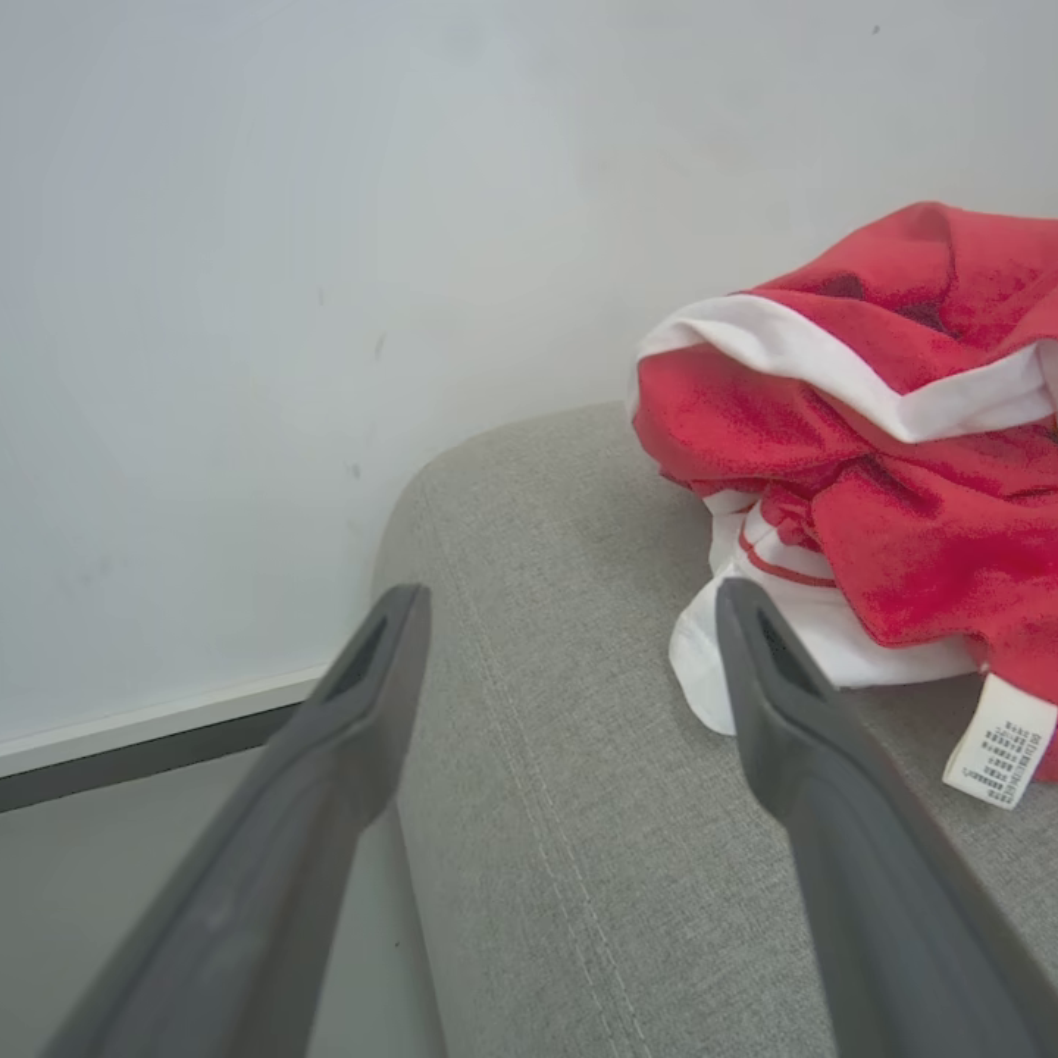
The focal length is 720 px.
Set the gripper width for the small white label at (997,742): how wide is it? Roughly is fine. Answer: ~2 cm
Before I go further, how long is the small white label at (997,742)? Roughly is fine. Answer: ~3 cm
What's the depth to the small white label at (997,742)? Roughly is fine. Answer: ~17 cm
